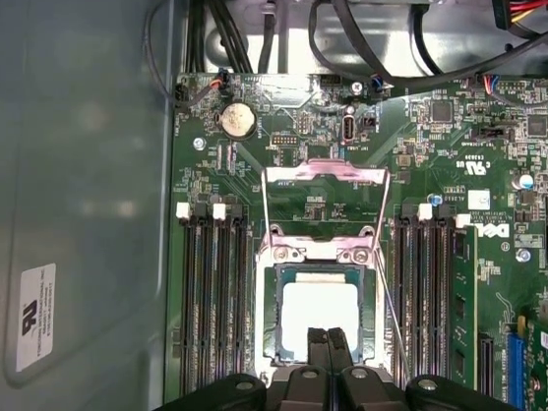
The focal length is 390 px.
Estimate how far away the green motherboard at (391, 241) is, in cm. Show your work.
True span ≈ 22.5 cm
Opposite edges: (170, 236), (547, 245)
Apparent span = sqrt((547 - 170)^2 + (245 - 236)^2) = 377 px
Depth = focal length * true span / apparent span = 390 * 22.5 / 377 = 23.3 cm
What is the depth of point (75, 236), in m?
0.141
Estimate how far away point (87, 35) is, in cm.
14.1
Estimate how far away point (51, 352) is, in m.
0.130
